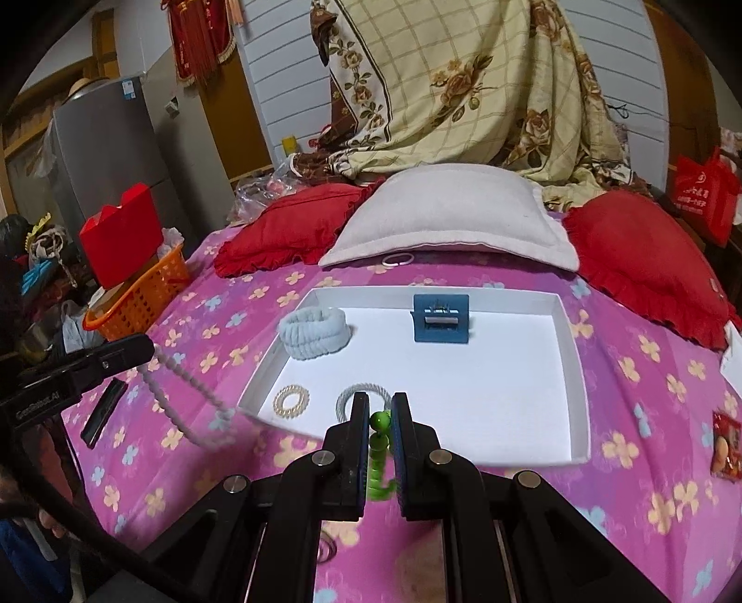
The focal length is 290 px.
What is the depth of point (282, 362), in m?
0.35
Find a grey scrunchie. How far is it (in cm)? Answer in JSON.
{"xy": [313, 331], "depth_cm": 33.5}
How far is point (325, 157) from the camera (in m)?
0.90
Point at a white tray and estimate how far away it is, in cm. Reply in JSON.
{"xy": [503, 398], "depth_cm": 25.6}
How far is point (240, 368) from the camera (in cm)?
36.4
